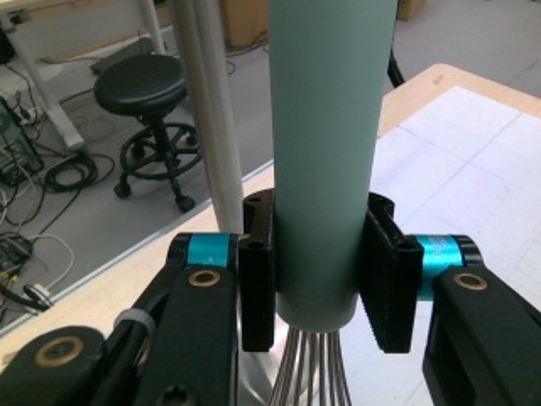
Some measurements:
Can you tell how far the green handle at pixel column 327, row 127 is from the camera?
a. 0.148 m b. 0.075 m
b

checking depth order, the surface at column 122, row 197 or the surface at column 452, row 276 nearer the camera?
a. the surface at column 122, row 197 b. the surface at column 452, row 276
b

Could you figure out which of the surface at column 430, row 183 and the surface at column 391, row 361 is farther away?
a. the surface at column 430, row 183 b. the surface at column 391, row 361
a

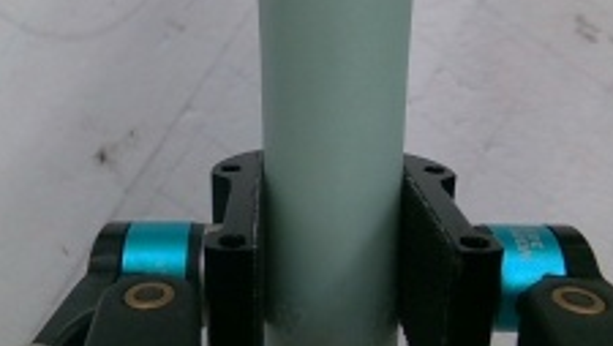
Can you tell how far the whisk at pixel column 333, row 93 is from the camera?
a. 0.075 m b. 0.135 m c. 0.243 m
a

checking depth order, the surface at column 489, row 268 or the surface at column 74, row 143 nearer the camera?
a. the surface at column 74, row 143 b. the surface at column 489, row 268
b

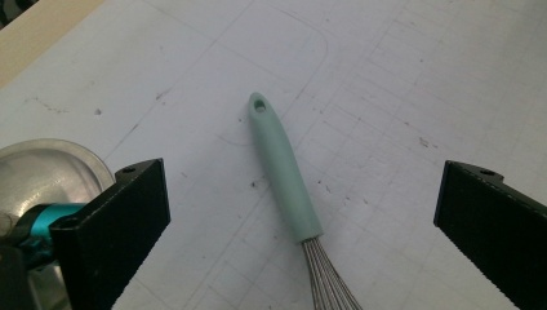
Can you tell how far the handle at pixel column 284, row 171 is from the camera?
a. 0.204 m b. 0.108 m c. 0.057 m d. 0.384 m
a

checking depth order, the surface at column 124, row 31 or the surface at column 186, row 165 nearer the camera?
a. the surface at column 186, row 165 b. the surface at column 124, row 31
a

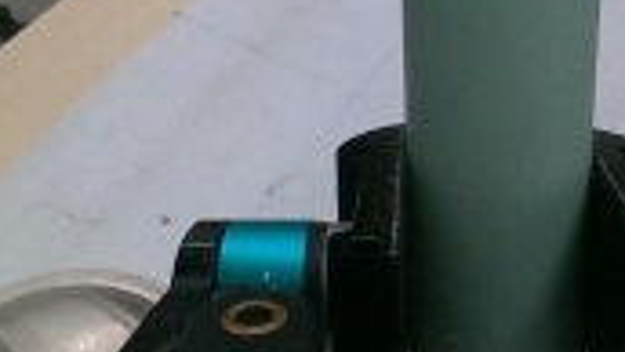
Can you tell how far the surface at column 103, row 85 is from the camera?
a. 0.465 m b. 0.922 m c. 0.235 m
a

